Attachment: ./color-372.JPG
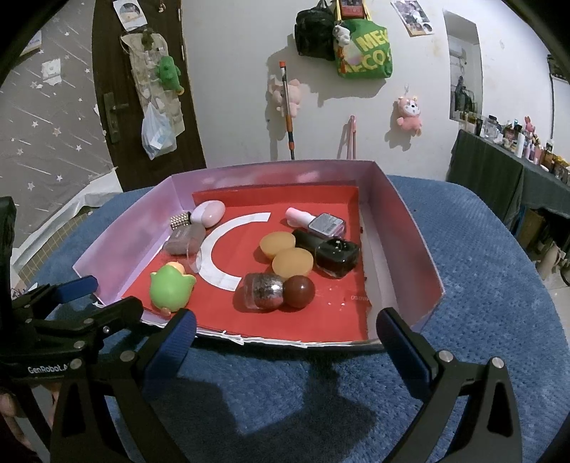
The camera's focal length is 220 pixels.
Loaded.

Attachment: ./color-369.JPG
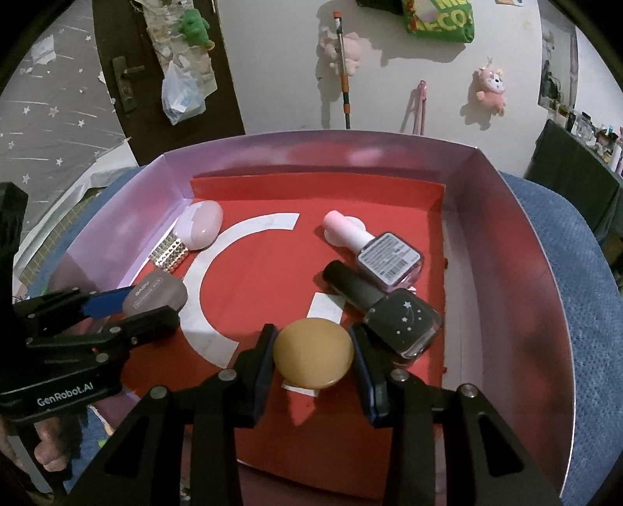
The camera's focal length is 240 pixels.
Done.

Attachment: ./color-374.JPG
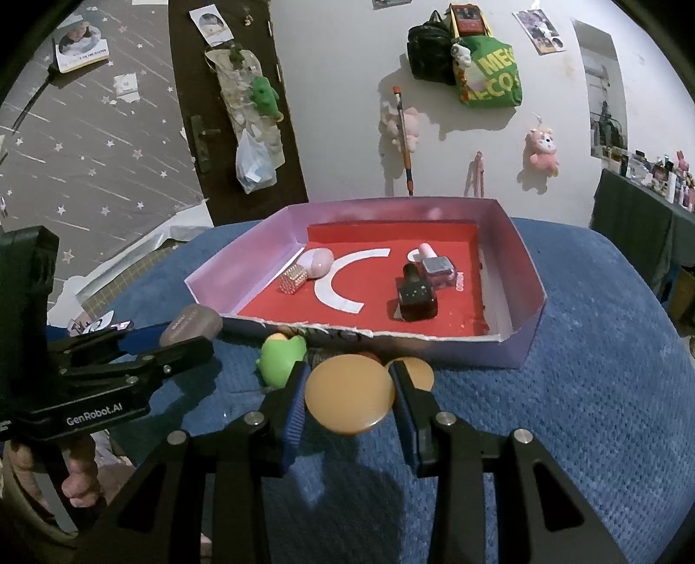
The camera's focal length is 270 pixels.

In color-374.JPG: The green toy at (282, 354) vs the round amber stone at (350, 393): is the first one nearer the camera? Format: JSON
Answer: {"answer": false}
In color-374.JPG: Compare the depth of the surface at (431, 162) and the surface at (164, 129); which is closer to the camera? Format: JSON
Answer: {"answer": "surface at (164, 129)"}
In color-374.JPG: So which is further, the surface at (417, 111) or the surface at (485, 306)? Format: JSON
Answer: {"answer": "surface at (417, 111)"}
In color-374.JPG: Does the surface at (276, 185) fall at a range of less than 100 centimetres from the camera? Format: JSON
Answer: {"answer": false}
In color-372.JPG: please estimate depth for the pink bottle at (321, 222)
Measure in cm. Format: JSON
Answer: {"answer_cm": 24}
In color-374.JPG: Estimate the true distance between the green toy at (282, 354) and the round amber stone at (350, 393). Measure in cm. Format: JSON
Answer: {"answer_cm": 10}
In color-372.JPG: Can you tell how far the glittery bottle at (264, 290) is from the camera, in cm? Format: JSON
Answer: {"answer_cm": 17}
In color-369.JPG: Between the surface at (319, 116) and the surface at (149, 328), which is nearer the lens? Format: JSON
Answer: {"answer": "surface at (149, 328)"}
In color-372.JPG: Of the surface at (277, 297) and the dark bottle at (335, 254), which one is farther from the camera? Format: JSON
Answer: {"answer": "dark bottle at (335, 254)"}
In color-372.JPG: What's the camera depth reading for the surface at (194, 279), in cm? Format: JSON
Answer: {"answer_cm": 20}
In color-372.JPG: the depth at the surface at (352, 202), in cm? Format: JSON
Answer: {"answer_cm": 29}
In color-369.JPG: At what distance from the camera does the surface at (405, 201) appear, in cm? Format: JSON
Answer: {"answer_cm": 18}
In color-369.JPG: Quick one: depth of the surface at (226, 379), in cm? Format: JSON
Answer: {"answer_cm": 7}
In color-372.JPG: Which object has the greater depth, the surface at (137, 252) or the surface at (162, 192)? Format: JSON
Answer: {"answer": "surface at (162, 192)"}
